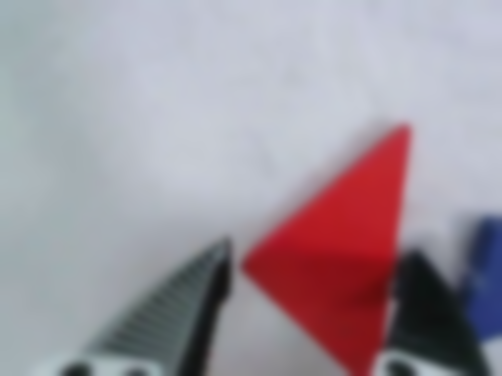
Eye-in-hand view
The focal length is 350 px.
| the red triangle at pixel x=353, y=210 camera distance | 10.6 centimeters. |
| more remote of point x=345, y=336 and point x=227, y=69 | Point x=345, y=336. |
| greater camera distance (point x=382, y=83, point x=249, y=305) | Point x=249, y=305. |
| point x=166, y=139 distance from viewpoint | 11.3 centimeters. |
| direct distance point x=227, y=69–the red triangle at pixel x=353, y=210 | 5.6 centimeters. |
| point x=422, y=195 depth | 10.6 centimeters. |
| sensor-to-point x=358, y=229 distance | 10.8 centimeters. |
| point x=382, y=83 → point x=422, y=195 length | 3.5 centimeters. |
